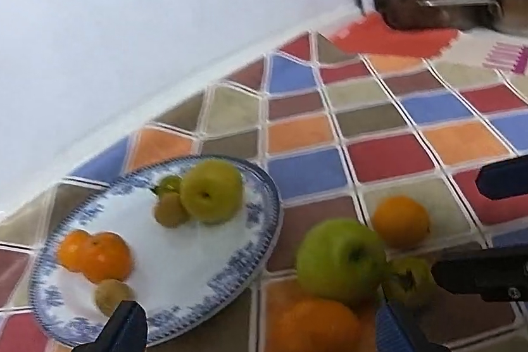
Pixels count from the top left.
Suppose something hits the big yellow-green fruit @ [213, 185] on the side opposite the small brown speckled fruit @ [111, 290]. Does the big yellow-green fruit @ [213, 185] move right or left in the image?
left
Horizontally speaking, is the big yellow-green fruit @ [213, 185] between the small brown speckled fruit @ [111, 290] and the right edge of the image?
yes
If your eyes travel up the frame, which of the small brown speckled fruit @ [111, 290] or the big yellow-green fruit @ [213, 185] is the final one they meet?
the big yellow-green fruit
